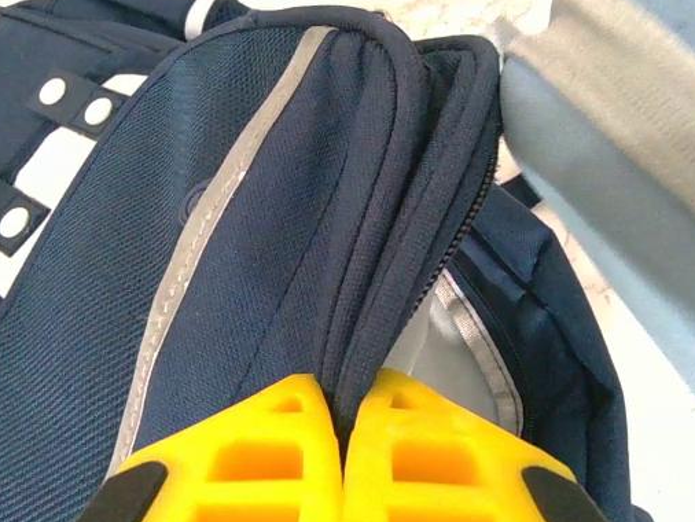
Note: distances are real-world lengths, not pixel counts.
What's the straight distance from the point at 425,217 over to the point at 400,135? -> approximately 0.7 inches
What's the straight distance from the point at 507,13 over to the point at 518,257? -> approximately 10.1 inches
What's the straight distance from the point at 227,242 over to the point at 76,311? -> approximately 2.6 inches
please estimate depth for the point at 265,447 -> approximately 2.8 inches
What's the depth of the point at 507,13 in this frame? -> approximately 15.6 inches
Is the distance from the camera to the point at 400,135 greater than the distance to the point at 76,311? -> no
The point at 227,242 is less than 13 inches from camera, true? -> yes
